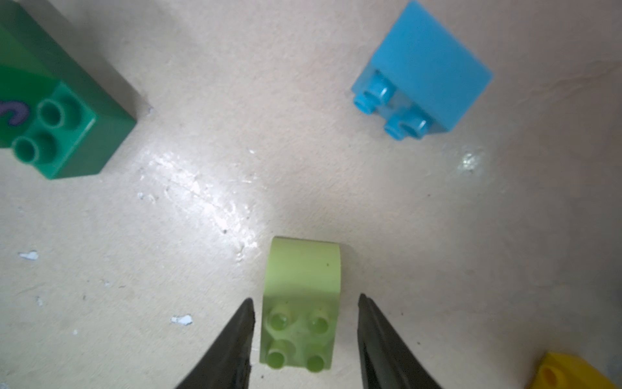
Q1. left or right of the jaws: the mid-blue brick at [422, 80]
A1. Right.

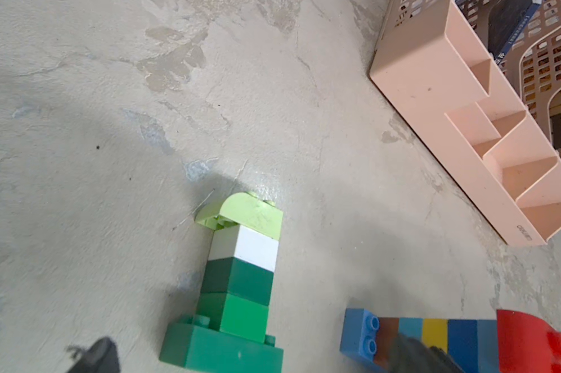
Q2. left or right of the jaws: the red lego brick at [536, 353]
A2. Right.

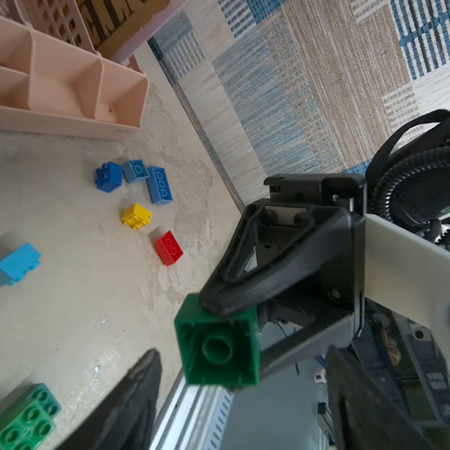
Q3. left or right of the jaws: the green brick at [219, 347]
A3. Left.

